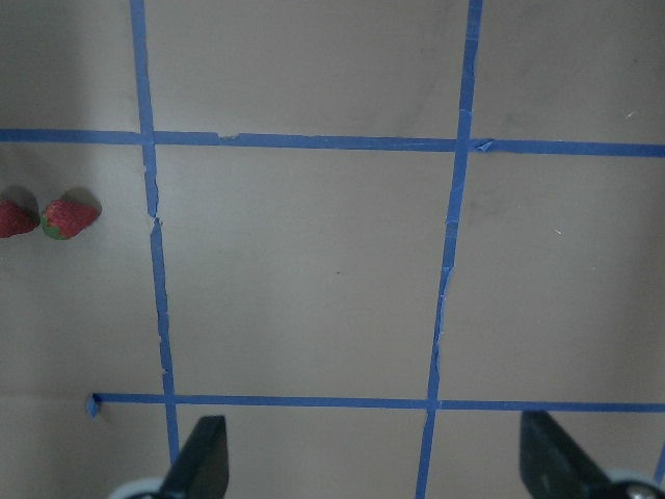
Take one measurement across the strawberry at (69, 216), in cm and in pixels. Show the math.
Real size ≈ 3.0 cm
Edges: (62, 239), (74, 202)
Size in pixels = √((74 - 62)² + (239 - 202)²) = 39 px
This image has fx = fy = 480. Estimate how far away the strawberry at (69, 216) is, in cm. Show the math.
Distance from the camera = focal length · real size / size in pixels = 480 · 3.0 / 39 = 36.9 cm
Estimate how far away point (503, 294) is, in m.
0.42
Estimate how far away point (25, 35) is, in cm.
34.8
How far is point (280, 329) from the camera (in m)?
0.42
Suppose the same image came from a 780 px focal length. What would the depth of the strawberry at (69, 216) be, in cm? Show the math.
Distance from the camera = focal length · real size / size in pixels = 780 · 3.0 / 39 = 60.0 cm
